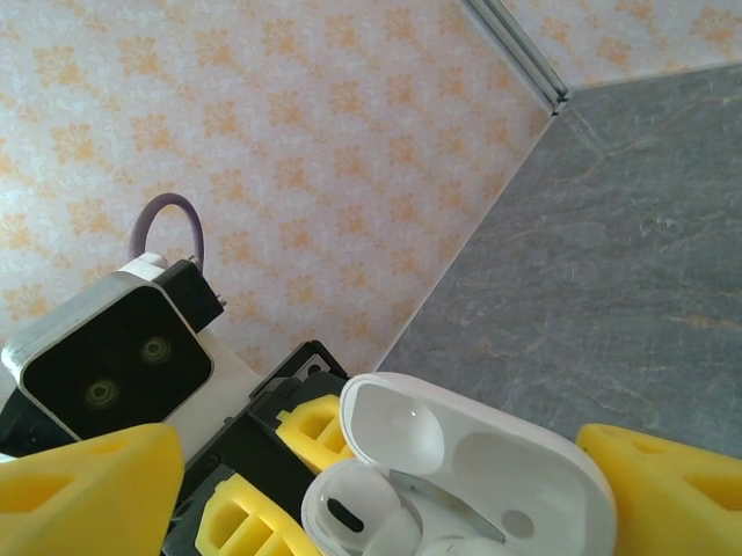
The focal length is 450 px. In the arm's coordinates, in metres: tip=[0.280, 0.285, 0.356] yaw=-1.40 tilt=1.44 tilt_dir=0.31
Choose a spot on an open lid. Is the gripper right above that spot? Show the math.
Open lid: at (487, 463)
Spot straight below the gripper: (384, 448)
Gap right in the image ≈ 0.021 m
Gap up in the image ≈ -0.010 m
Image right, in the arm's axes = (cos(yaw), sin(yaw)) = (cos(-1.40), sin(-1.40)) = (0.170, -0.985)
Image up, in the arm's axes = (-sin(yaw), cos(yaw)) = (0.985, 0.170)
Move = gap right * image right + gap up * image up = 0.021 * (0.170, -0.985) + (-0.010) * (0.985, 0.170) = (-0.006, -0.022) m
New position = tip + move = (0.280, 0.285) + (-0.006, -0.022) = (0.274, 0.263) m
Distance to move = sqrt((-0.006)^2 + (-0.022)^2) = 0.023 m
Lined up (within 0.02 m)? 0.023 >= 0.02, so no
